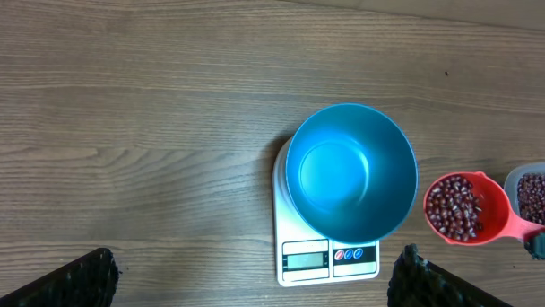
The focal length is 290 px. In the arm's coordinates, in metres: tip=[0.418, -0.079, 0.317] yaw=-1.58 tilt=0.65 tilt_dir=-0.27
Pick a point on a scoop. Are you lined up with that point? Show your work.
Scoop: pixel (500, 229)
Going straight down, the gripper lands at: (213, 223)
Gap right in the image ≈ 0.295 m
Gap up in the image ≈ 0.001 m
Image right, in the arm's axes = (cos(yaw), sin(yaw)) = (cos(-1.58), sin(-1.58)) = (-0.009, -1.000)
Image up, in the arm's axes = (-sin(yaw), cos(yaw)) = (1.000, -0.009)
Move = gap right * image right + gap up * image up = 0.295 * (-0.009, -1.000) + 0.001 * (1.000, -0.009) = (-0.002, -0.295) m
Target = tip + move = (0.418, -0.079) + (-0.002, -0.295) = (0.416, -0.374) m
Length of the move = sqrt((-0.002)^2 + (-0.295)^2) = 0.295 m
Lined up (within 0.02 m)? 0.295 >= 0.02, so no
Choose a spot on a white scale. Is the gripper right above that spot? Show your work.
White scale: pixel (316, 260)
Going straight down, the gripper lands at: (213, 223)
Gap right in the image ≈ 0.143 m
Gap up in the image ≈ -0.050 m
Image right, in the arm's axes = (cos(yaw), sin(yaw)) = (cos(-1.58), sin(-1.58)) = (-0.009, -1.000)
Image up, in the arm's axes = (-sin(yaw), cos(yaw)) = (1.000, -0.009)
Move = gap right * image right + gap up * image up = 0.143 * (-0.009, -1.000) + (-0.050) * (1.000, -0.009) = (-0.051, -0.143) m
Target = tip + move = (0.418, -0.079) + (-0.051, -0.143) = (0.367, -0.222) m
Length of the move = sqrt((-0.051)^2 + (-0.143)^2) = 0.152 m
Lined up (within 0.02 m)? 0.152 >= 0.02, so no
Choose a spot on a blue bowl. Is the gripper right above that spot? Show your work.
Blue bowl: pixel (350, 161)
Going straight down, the gripper lands at: (213, 223)
Gap right in the image ≈ 0.187 m
Gap up in the image ≈ 0.089 m
Image right, in the arm's axes = (cos(yaw), sin(yaw)) = (cos(-1.58), sin(-1.58)) = (-0.009, -1.000)
Image up, in the arm's axes = (-sin(yaw), cos(yaw)) = (1.000, -0.009)
Move = gap right * image right + gap up * image up = 0.187 * (-0.009, -1.000) + 0.089 * (1.000, -0.009) = (0.087, -0.188) m
Target = tip + move = (0.418, -0.079) + (0.087, -0.188) = (0.505, -0.267) m
Length of the move = sqrt(0.087^2 + (-0.188)^2) = 0.207 m
Lined up (within 0.02 m)? 0.207 >= 0.02, so no
